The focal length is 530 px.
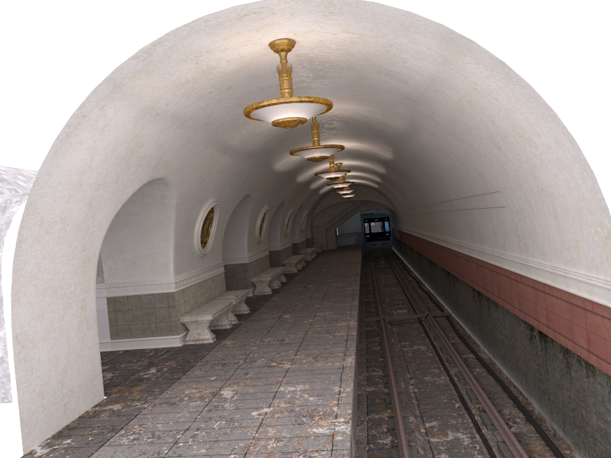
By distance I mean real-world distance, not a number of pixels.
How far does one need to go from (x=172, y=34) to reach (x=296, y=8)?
119 centimetres

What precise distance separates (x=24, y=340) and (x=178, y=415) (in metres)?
1.77

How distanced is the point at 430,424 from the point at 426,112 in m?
4.59

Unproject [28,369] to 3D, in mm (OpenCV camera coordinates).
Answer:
(-2770, 1404, 5288)

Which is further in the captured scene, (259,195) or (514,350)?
(259,195)

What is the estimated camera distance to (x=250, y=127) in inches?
368

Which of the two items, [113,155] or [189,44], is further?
[113,155]

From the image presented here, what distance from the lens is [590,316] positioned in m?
5.27

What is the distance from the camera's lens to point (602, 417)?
5.43 m

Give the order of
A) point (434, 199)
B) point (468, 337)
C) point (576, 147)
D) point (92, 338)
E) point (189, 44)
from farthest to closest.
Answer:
point (434, 199) > point (468, 337) > point (92, 338) > point (189, 44) > point (576, 147)

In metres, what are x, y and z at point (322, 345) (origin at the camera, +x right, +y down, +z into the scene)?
(0.27, 1.86, 8.46)

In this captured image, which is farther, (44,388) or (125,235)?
(125,235)

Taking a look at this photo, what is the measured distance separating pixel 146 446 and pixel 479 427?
461 cm

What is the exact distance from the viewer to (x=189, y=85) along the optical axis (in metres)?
6.24

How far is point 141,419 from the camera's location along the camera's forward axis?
580cm

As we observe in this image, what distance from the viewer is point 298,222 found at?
27183 mm

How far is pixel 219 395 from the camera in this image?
6383 millimetres

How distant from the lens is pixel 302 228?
2852 centimetres

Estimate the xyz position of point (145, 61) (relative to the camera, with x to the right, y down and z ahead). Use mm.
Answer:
(-1552, -1627, 5126)

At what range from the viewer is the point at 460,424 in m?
7.67

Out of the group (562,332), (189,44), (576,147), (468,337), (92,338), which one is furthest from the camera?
(468,337)

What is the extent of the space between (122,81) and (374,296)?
1538cm

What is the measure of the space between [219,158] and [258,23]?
4.60 m
